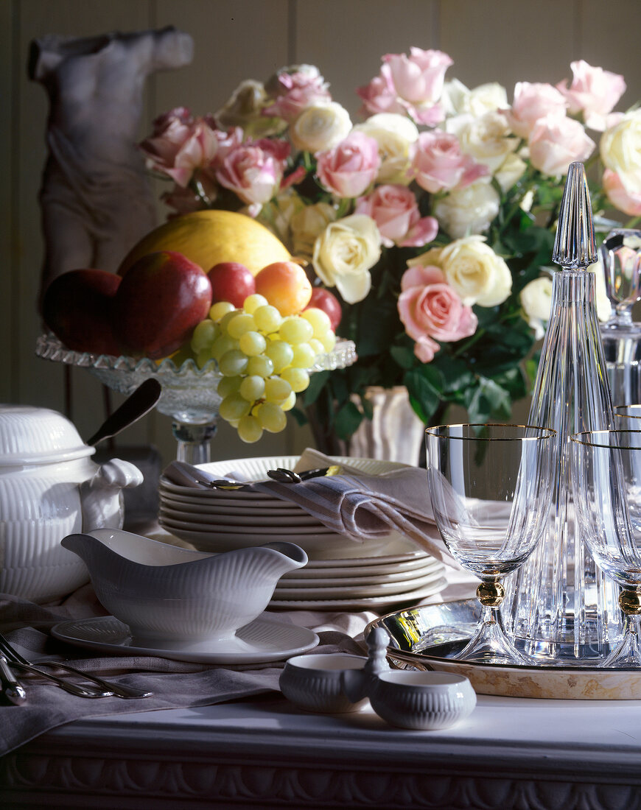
[request] What distance separates the glass pedestal fruit bowl at pixel <177, 387> from the camera?
[1] 250.6 cm
[2] 505.3 cm
[3] 124.3 cm
[reply] [3]
[request] Which has the larger depth value, the yellow melon at pixel <212, 241> or the crystal decanter at pixel <569, 406>?
[1] the crystal decanter
[2] the yellow melon
[reply] [2]
[request] Estimate the camera's range to the spot at pixel <336, 138>.
[1] 144.8 cm
[2] 254.6 cm
[reply] [1]
[request] Less than 190 cm between the lens and the linen napkin at pixel <354, 499>?
[1] Yes
[2] No
[reply] [1]
[request] delta depth the spot at pixel <418, 76> vs the spot at pixel <544, 649>?
[1] 113.8 cm
[2] 57.6 cm
[reply] [2]
[request] From where this photo was taken, how far away is the gold-rimmed glass at pixel <490, 512>?
[1] 87.7 cm
[2] 39.2 cm
[3] 58.6 cm
[4] 26.2 cm
[reply] [1]
